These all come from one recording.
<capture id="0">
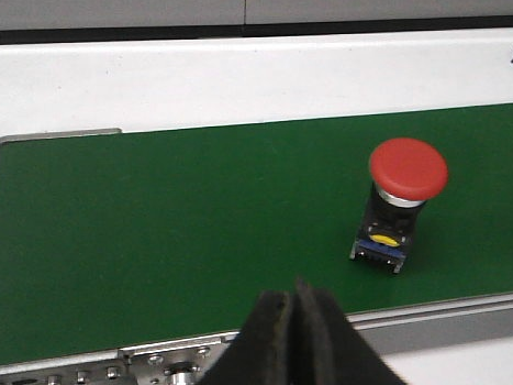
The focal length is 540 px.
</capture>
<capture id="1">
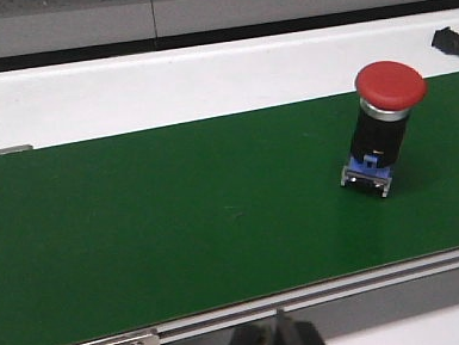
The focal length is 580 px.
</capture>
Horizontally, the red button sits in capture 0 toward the right.
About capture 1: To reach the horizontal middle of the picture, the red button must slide left.
